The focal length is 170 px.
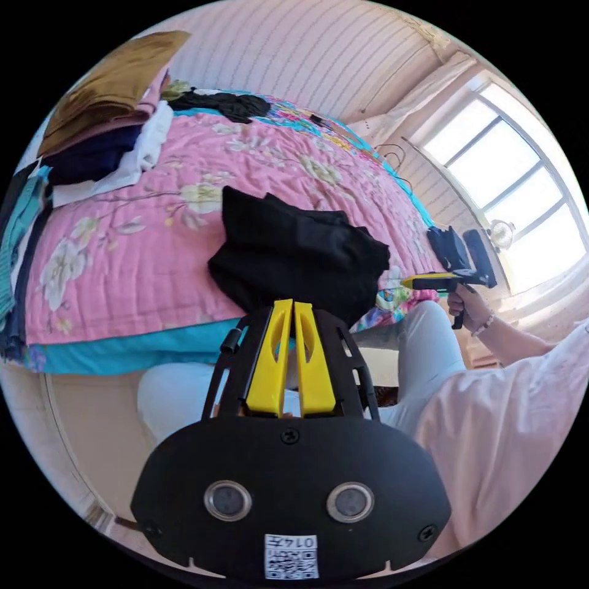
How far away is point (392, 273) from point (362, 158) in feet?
3.249

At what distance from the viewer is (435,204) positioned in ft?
4.208

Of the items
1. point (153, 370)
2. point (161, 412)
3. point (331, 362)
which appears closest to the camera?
point (331, 362)

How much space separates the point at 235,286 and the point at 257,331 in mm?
166

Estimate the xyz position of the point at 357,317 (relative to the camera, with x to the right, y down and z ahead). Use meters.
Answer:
(0.133, 0.036, 0.362)

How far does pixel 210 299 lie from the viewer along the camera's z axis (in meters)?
0.230

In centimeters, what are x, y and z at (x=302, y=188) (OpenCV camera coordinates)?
(1.5, -30.1, 40.4)

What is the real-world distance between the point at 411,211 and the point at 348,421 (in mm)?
1133

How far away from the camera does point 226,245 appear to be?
0.248 metres

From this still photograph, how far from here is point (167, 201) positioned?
0.751 ft

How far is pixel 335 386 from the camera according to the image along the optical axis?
2.65 inches

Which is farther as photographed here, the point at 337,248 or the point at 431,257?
the point at 431,257

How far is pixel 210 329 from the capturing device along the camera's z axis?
0.231 meters

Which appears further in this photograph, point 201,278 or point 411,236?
point 411,236

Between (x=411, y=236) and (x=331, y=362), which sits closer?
(x=331, y=362)

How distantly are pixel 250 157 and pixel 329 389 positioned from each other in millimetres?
557

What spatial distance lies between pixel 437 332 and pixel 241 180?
0.656 metres

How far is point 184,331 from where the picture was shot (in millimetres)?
212

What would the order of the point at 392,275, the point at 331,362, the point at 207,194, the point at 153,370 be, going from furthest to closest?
the point at 392,275 > the point at 207,194 > the point at 153,370 > the point at 331,362

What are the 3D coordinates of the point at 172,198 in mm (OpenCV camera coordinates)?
(-227, -187, 234)

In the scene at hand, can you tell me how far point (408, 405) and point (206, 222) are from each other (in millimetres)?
493

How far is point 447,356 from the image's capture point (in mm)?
333

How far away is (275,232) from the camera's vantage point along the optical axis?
0.262 meters
